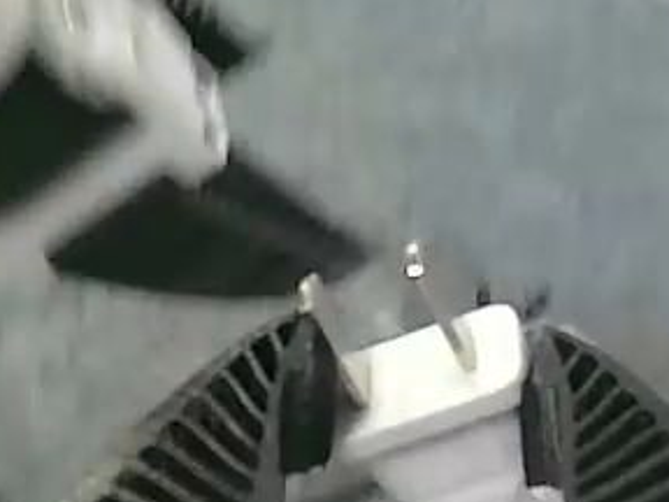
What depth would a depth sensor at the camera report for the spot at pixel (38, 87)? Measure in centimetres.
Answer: 13.4 centimetres.
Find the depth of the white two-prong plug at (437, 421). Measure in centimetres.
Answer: 11.7 centimetres.
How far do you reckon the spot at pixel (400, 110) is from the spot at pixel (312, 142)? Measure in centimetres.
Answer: 4.1 centimetres.
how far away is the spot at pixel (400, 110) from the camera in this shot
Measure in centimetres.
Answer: 40.7 centimetres.
